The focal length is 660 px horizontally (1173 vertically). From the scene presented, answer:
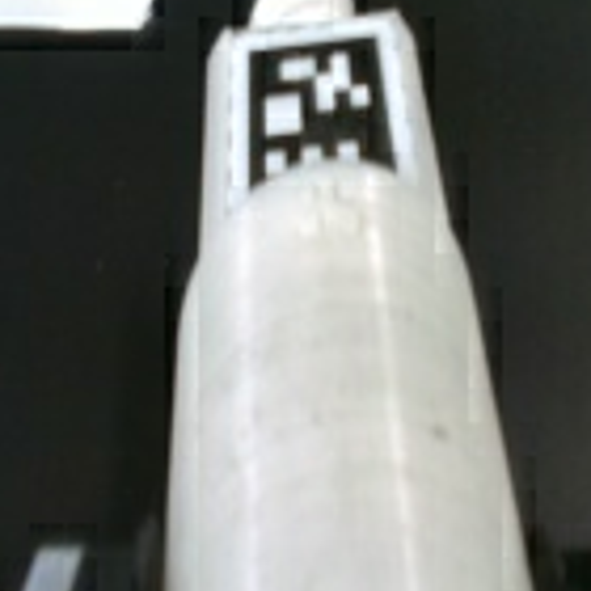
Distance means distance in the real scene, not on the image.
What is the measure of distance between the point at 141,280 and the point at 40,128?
0.034 meters

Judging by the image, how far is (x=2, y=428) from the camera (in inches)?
4.62

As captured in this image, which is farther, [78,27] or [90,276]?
[78,27]

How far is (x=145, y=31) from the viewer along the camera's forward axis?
15.1 cm

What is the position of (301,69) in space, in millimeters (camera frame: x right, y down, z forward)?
(1, -17, 88)

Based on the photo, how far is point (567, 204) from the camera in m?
0.130

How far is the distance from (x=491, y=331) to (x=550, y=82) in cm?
4.1

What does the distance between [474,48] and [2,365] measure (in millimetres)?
103

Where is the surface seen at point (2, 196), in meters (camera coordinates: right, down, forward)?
(-0.059, -0.011, 0.136)

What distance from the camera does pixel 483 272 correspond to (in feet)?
0.410

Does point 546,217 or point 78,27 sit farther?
point 78,27

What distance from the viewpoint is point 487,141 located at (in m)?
0.136

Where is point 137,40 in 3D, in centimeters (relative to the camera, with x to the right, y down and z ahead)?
(-3.6, -3.3, 15.0)

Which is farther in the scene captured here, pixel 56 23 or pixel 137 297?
pixel 56 23

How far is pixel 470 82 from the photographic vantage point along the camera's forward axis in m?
0.142

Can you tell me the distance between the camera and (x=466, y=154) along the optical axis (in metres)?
0.135

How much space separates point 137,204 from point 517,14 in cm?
8.7

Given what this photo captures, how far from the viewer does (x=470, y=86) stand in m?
0.142

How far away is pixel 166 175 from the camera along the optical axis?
13.6 cm

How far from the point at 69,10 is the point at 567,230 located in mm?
112
